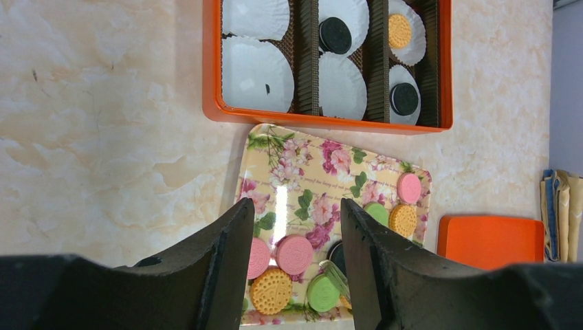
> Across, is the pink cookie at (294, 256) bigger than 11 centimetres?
Nope.
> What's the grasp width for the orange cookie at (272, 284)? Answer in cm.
Something like 4.8 centimetres.
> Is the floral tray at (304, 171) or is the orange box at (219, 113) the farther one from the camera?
The floral tray is further.
